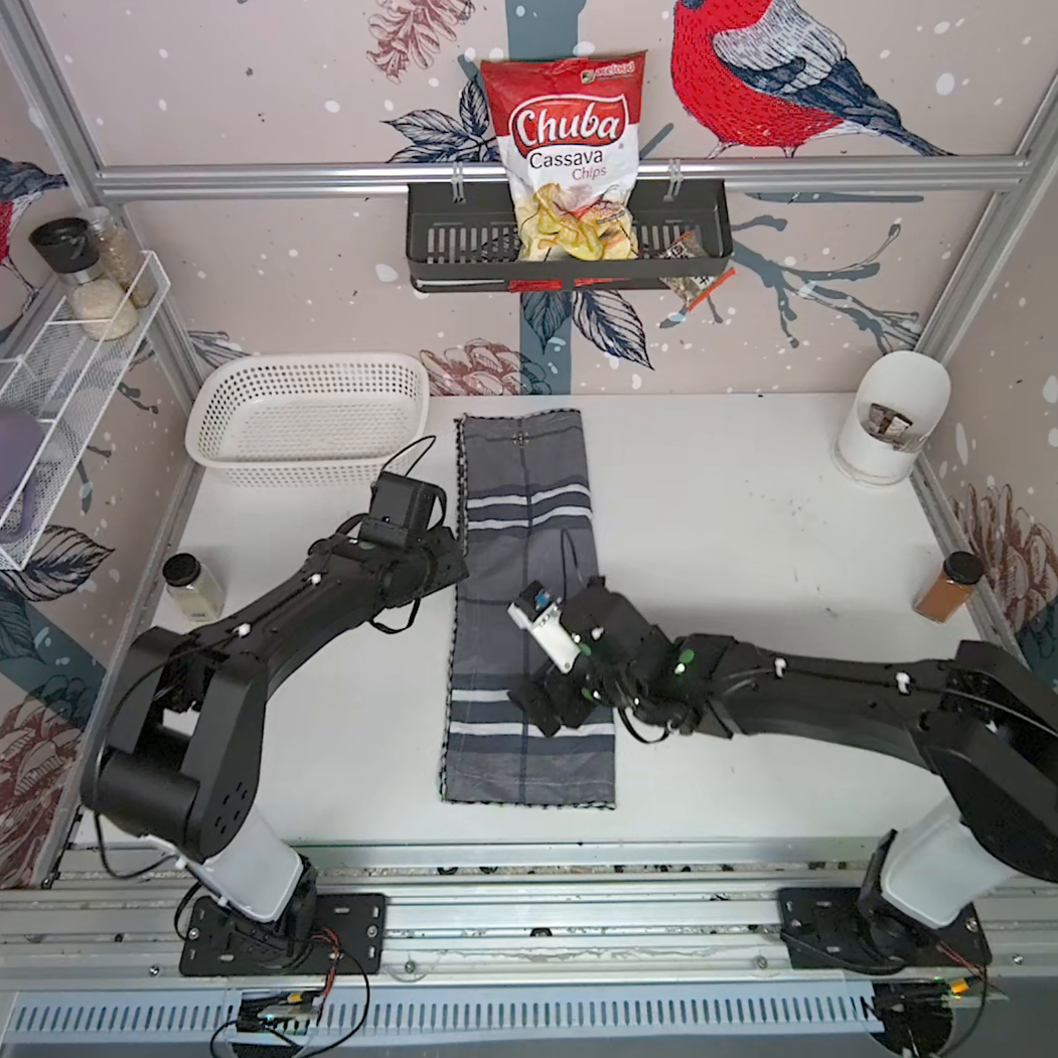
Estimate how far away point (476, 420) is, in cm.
120.7
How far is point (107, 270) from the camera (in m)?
0.85
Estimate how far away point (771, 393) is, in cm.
125.8
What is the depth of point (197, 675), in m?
0.50
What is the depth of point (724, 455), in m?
1.16
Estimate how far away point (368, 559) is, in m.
0.67
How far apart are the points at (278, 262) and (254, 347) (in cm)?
18.0
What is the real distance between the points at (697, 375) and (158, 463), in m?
0.90
